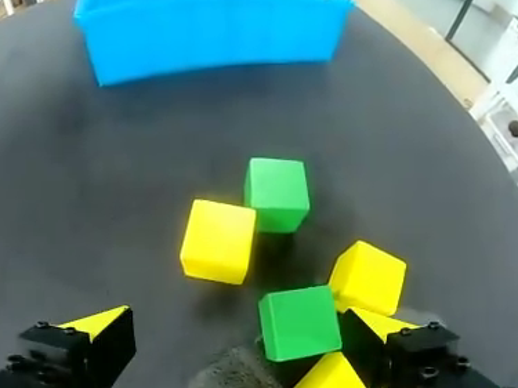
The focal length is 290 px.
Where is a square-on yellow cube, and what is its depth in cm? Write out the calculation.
Location: (217, 243)
Opposite edges: (184, 236), (250, 247)
Span in pixels = sqrt((250 - 184)**2 + (247 - 236)**2) = 67 px
True span ~ 2.9 cm
Distance = focal length * true span / span in pixels = 290 * 2.9 / 67 = 12.6 cm
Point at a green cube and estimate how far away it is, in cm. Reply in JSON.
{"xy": [300, 322], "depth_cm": 11.2}
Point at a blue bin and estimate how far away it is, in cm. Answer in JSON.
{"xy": [174, 11], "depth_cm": 16.7}
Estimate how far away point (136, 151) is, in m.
0.177
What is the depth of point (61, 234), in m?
0.145
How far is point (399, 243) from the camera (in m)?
0.164
